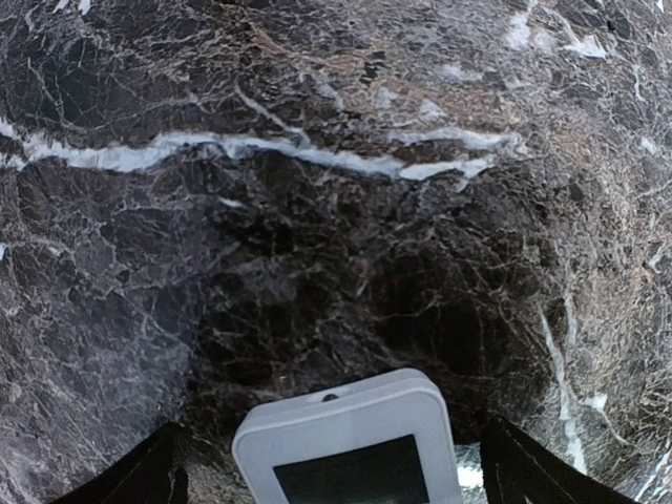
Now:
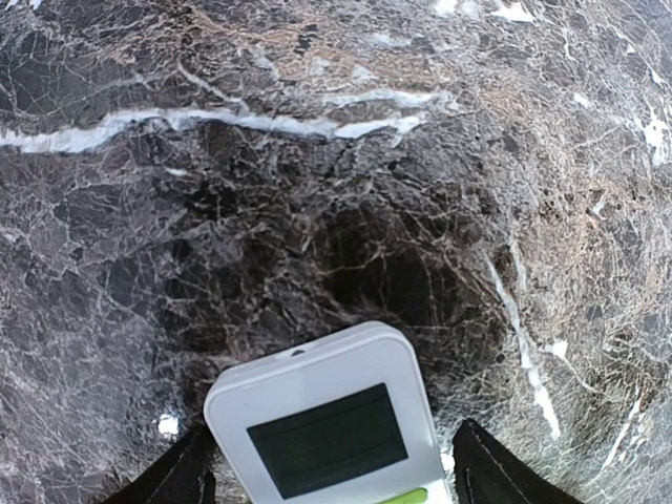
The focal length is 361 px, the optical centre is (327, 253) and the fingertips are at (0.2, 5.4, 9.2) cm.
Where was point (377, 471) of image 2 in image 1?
out of view
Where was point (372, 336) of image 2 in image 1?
[405, 389]
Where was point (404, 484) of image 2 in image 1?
out of view
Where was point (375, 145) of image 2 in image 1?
[440, 189]
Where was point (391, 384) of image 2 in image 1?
[419, 437]
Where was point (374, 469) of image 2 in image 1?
out of view
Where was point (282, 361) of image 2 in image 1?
[314, 406]
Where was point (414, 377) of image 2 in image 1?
[443, 431]
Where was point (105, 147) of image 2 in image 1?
[156, 169]
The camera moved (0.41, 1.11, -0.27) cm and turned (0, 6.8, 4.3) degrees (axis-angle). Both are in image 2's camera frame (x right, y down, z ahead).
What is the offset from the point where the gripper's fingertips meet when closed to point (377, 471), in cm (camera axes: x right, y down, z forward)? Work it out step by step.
Same point in image 1: out of view, so can't triangulate
Depth by eye ~ 8.5 cm
Right of the camera ~ 1.4 cm
Down from the camera ~ 5.9 cm
From the fingertips = (right, down, depth) - fingertips = (1.4, 5.9, 8.5) - (0.2, 5.4, 9.2) = (1.2, 0.5, -0.7) cm
Between the fingers? yes
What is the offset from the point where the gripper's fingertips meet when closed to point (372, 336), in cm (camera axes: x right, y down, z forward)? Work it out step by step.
Same point in image 1: (405, 389)
Lens distortion: too large to triangulate
Depth by eye ~ 8.3 cm
Right of the camera = (x - centre x) * depth / focal length = (372 - 327) * 8.3 / 361 = 1.0 cm
Down from the camera = (y - centre y) * depth / focal length = (336 - 253) * 8.3 / 361 = 1.9 cm
From the fingertips = (right, down, depth) - fingertips = (1.0, 1.9, 8.3) - (0.2, 5.4, 9.2) = (0.8, -3.5, -0.9) cm
Between the fingers? no
